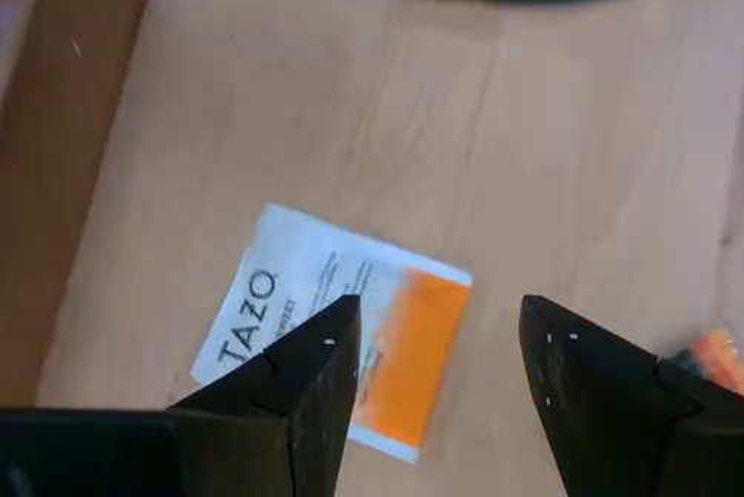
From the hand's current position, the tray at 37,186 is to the left.
